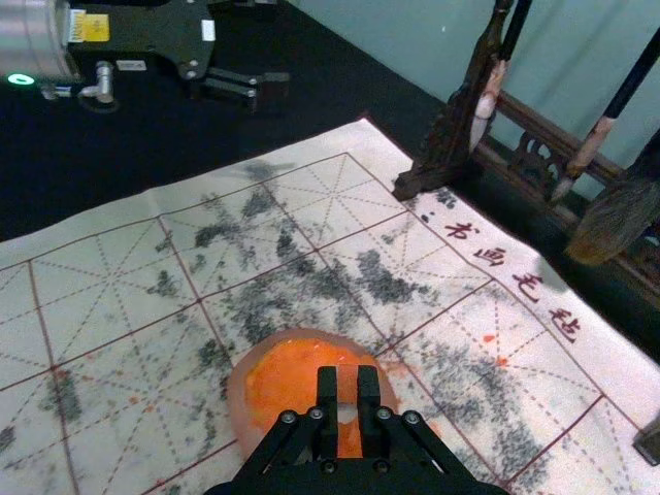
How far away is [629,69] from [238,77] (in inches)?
12.28

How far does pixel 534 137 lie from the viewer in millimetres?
286

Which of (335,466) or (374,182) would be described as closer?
(335,466)

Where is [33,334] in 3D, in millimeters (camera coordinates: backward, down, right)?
(-270, 58, -197)

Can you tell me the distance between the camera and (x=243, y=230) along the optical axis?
34.3cm

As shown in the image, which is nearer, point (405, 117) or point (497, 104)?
point (497, 104)

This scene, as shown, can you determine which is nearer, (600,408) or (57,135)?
(600,408)

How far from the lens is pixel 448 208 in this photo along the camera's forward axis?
1.206 ft

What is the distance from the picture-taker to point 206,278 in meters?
0.305

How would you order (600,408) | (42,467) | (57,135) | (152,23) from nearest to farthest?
(42,467)
(600,408)
(152,23)
(57,135)

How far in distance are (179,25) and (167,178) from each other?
5.53 inches

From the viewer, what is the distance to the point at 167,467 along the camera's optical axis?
8.77 inches

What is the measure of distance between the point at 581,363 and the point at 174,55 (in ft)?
1.136

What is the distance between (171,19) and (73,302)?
0.701ft

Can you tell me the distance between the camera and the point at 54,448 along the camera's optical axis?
8.90 inches

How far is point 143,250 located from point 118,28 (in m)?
0.159

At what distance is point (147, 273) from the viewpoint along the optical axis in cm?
30.7

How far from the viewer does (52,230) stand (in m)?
0.330

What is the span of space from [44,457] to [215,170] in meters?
0.259

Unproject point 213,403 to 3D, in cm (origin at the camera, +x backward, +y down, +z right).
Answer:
(-24.6, 9.5, -6.9)

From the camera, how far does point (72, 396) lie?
9.65 inches

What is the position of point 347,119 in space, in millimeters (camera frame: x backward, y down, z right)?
(-460, -146, 22)

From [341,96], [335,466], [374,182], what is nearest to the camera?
[335,466]
